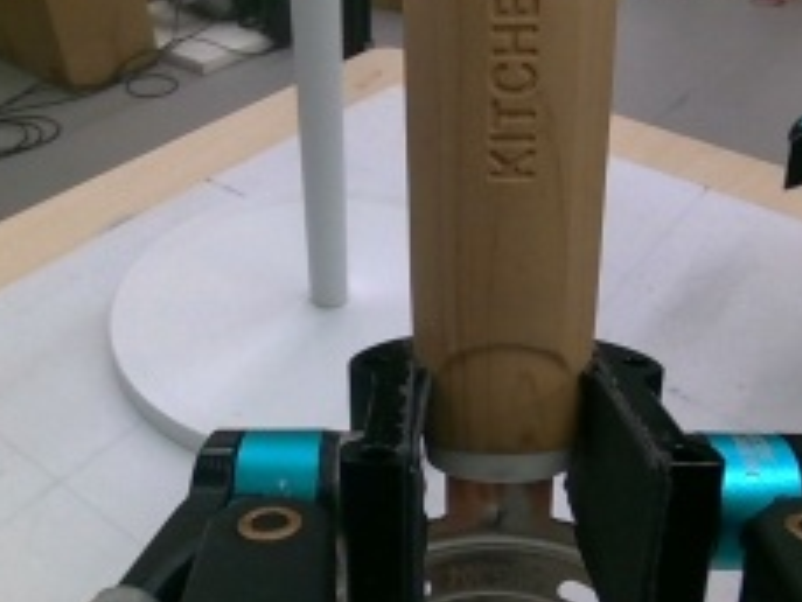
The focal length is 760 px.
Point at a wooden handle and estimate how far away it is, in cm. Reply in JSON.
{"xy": [509, 8], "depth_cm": 7.9}
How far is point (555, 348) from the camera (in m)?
0.092
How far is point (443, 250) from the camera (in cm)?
8.8
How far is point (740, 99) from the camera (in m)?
2.091
